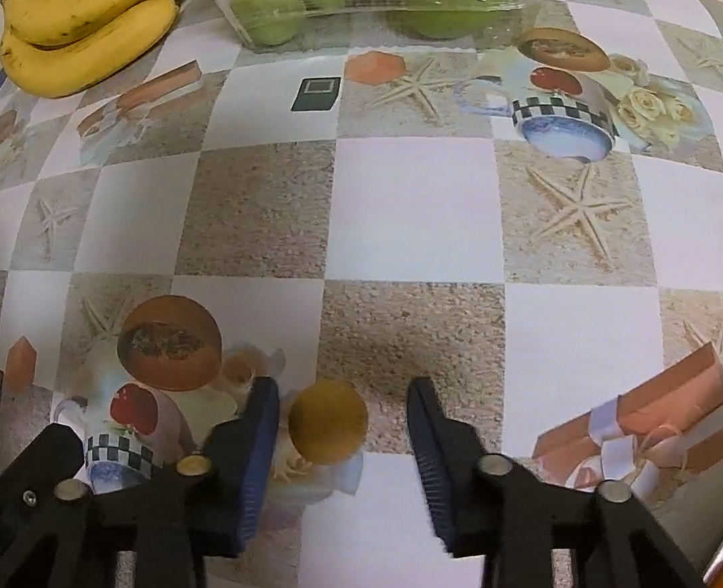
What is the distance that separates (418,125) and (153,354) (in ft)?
0.493

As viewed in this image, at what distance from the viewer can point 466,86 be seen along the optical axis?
0.170 metres

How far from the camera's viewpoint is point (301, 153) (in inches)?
6.73

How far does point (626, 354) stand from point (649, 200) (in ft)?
0.227

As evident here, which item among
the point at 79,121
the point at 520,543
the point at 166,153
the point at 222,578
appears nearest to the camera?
the point at 520,543

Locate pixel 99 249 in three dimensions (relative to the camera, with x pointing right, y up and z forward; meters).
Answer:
(-0.130, 0.022, 0.174)

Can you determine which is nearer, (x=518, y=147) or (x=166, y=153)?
(x=518, y=147)

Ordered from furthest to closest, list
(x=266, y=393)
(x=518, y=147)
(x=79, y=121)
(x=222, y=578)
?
1. (x=79, y=121)
2. (x=518, y=147)
3. (x=222, y=578)
4. (x=266, y=393)

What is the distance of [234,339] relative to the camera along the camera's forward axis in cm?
15.3

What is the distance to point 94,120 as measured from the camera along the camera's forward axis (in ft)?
0.680

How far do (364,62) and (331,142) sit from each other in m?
0.054

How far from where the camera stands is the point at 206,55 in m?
0.208

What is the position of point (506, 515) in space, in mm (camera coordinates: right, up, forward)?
(26, -40, 63)

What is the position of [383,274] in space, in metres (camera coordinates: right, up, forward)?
(0.008, 0.007, 0.152)

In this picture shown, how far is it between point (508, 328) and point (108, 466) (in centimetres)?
17.5

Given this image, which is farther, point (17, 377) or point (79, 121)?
point (79, 121)

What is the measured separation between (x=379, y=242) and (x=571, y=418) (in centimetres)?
9.7

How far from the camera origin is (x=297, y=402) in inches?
4.97

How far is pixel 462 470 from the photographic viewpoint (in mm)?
79

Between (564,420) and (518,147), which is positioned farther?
(518,147)

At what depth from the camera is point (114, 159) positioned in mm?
190

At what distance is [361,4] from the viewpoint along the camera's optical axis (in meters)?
0.168

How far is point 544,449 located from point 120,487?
0.559 ft
